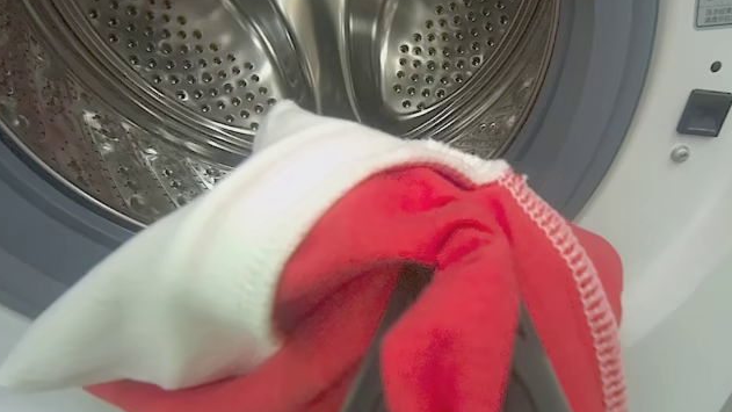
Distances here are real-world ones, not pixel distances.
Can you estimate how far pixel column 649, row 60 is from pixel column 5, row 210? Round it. approximately 32 cm
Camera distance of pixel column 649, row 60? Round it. approximately 24 cm
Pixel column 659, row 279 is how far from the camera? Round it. approximately 30 cm
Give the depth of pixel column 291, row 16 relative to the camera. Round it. approximately 59 cm
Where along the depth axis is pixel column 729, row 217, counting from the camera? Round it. approximately 27 cm
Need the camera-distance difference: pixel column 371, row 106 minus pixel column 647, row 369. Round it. approximately 31 cm
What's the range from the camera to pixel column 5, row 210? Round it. approximately 30 cm
